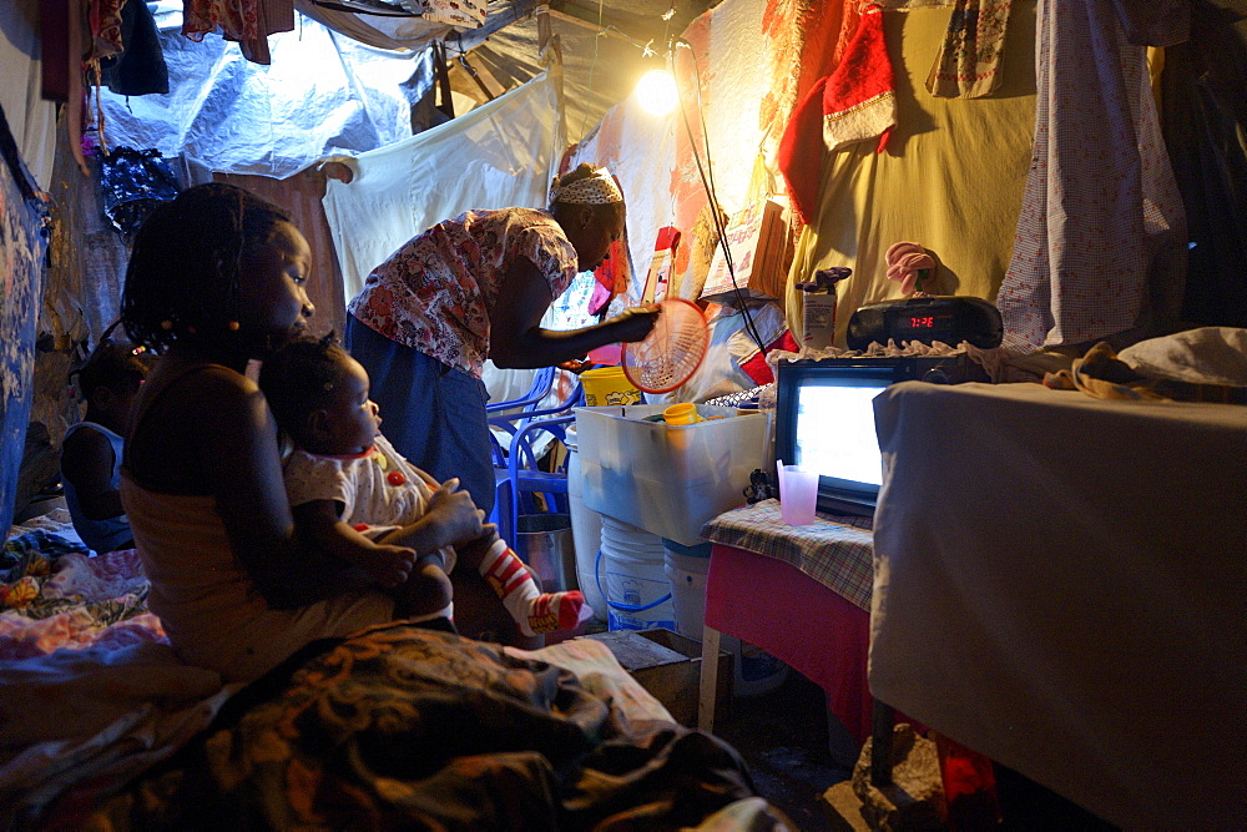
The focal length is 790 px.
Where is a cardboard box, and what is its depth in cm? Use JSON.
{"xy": [670, 669], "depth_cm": 174.5}
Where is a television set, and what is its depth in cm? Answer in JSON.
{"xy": [847, 419], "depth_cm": 160.2}
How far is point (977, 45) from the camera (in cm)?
175.0
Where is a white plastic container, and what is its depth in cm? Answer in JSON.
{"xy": [666, 467], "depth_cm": 182.6}
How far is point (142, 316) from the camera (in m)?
1.049
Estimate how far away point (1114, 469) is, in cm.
96.9
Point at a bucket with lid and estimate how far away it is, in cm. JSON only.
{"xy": [634, 578], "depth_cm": 215.4}
